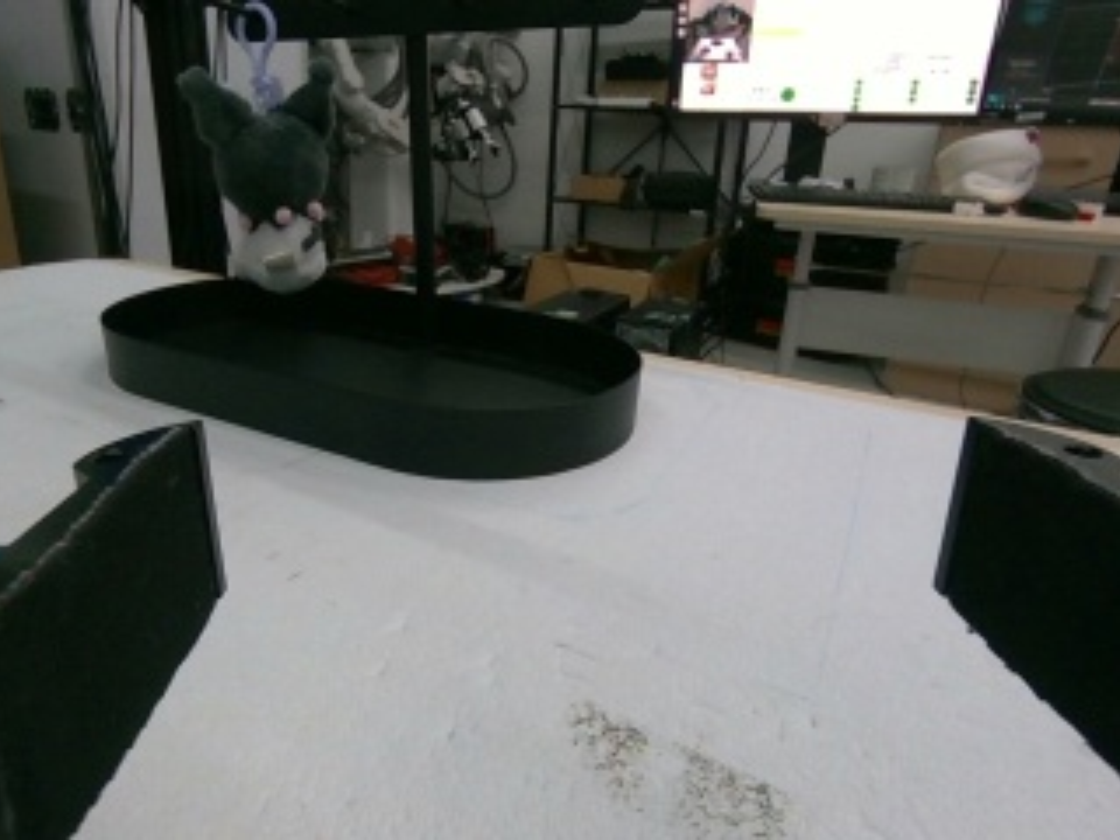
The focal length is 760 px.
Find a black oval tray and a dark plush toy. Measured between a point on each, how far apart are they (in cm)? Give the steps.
Black oval tray: pixel (341, 341), depth ≈ 46.4 cm
Dark plush toy: pixel (267, 148), depth ≈ 42.1 cm
Offset in the image plane ≈ 10.8 cm
Depth offset = 46.4 − 42.1 = 4.3 cm
Distance = √(offset in the image plane² + depth offset²) = √(10.8² + 4.3²) = 11.6 cm
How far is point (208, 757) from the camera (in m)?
0.17
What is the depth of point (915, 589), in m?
0.24
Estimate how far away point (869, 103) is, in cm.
151.0
